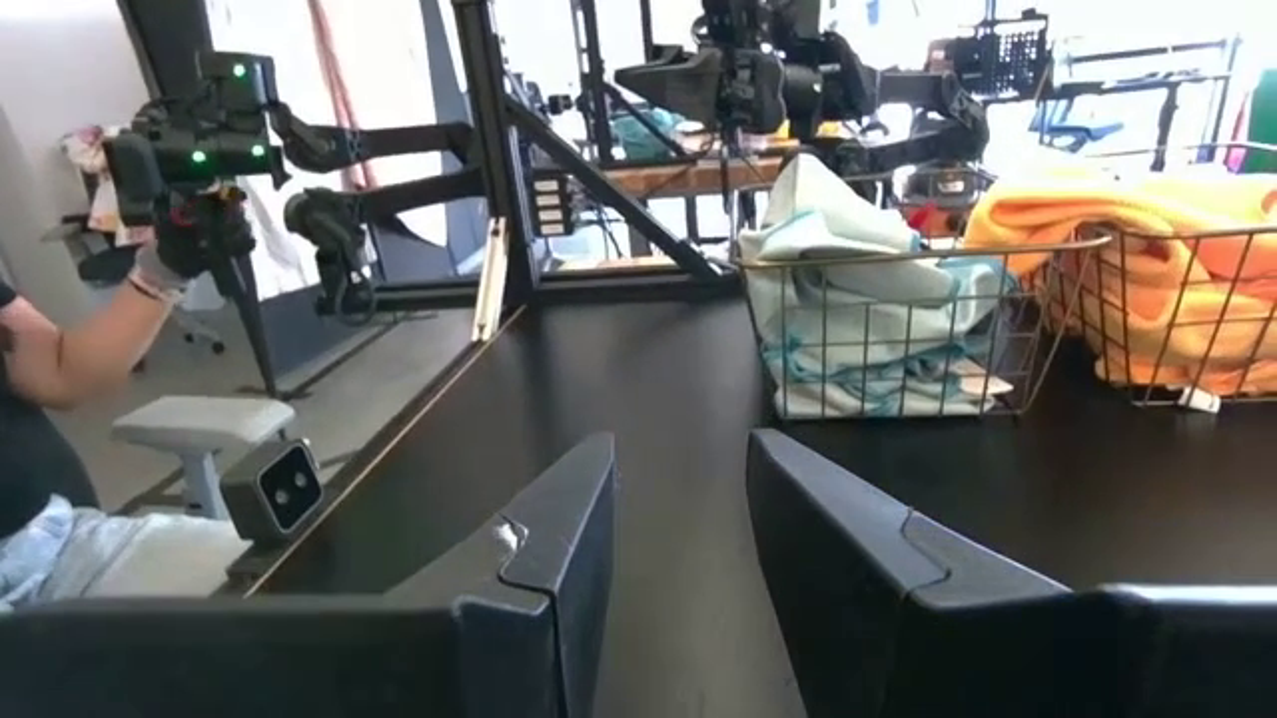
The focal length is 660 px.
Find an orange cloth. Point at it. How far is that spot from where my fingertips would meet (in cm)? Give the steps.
Where the fingertips would meet: pixel (696, 469), depth ≈ 10.9 cm
Orange cloth: pixel (1178, 306), depth ≈ 37.9 cm
Ahead = object depth - fingertip depth = 37.9 - 10.9 = 27.0 cm
Right of the fingertips ≈ 31.0 cm
Down from the fingertips ≈ -4.9 cm
Total distance = √(ahead² + right² + down²) = √(27.0² + 31.0² + (-4.9)²) = 41.4 cm
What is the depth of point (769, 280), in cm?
39.8
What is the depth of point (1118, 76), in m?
4.20
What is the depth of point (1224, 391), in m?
0.40
